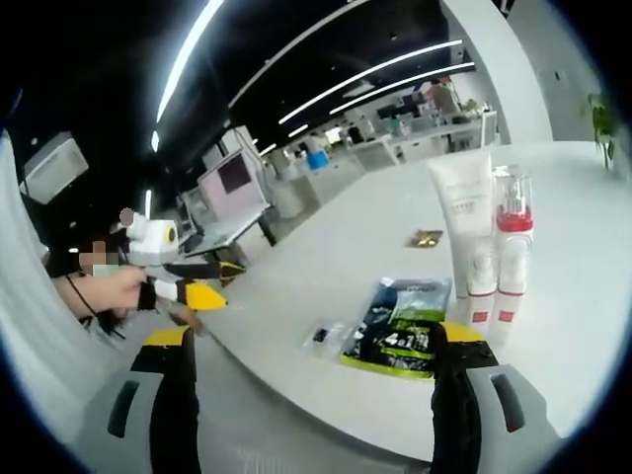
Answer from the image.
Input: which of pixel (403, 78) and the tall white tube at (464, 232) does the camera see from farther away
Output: Pixel (403, 78)
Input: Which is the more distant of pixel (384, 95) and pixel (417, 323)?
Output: Pixel (384, 95)
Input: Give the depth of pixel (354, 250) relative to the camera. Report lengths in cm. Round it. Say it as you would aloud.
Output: Forty-eight centimetres
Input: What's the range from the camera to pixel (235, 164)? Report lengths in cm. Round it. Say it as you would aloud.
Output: Seventy-three centimetres
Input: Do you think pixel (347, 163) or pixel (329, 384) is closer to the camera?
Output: Pixel (329, 384)
